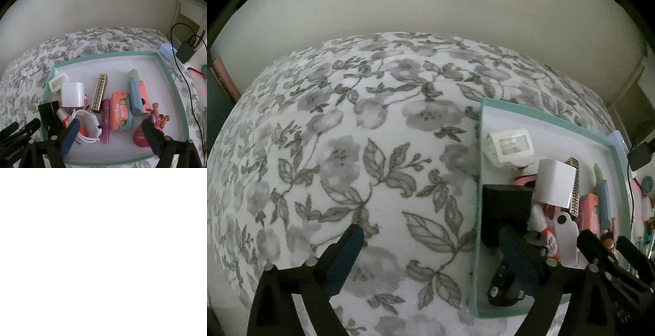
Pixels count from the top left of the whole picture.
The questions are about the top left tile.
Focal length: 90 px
The spot at 116,108 — depth, in centimetres? 14.6 cm
Which of the spot at 71,35 and the tray at 179,94 is the camera farther from? the spot at 71,35
If I'm looking through this camera, how far away is the purple tube at 106,120, in centimetres? 14.2 cm
Depth check: is the gold patterned case at 99,92 in front of the coral case at 120,113 from the camera's point of view? nope
Which of the spot at 166,58 and the spot at 159,111 is at the greater distance from the camera? the spot at 166,58
